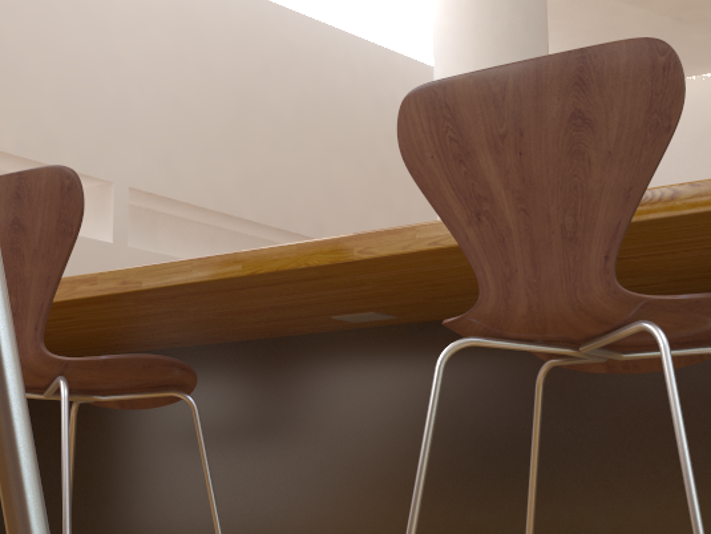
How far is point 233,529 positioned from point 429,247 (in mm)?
1350

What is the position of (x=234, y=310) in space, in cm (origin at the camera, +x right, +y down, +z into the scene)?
(-26, 9, 256)

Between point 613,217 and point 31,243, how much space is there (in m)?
0.98

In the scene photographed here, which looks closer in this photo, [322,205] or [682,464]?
[682,464]

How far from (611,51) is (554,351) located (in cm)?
38

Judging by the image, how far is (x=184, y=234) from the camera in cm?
572

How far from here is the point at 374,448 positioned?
2.80m

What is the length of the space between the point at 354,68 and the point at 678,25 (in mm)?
2187

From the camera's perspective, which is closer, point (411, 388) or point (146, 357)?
point (146, 357)

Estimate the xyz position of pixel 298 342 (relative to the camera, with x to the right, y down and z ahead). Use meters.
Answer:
(-0.14, 0.19, 2.98)

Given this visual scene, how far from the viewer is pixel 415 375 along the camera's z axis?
277cm

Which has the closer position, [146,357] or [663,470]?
[146,357]

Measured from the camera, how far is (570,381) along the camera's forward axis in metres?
2.54

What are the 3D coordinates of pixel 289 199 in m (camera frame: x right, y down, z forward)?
(-0.33, -0.34, 6.08)

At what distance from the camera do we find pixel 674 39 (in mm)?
7603

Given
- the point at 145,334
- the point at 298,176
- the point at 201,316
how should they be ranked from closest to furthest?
1. the point at 201,316
2. the point at 145,334
3. the point at 298,176

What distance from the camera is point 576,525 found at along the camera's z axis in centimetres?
249

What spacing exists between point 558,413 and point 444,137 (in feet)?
3.94

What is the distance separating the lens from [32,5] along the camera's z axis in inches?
190

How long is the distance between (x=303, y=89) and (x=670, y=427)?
4.20 metres

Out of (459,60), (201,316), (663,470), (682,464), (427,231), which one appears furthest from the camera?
(459,60)

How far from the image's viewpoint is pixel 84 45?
5.04 meters

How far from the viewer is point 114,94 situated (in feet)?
16.9
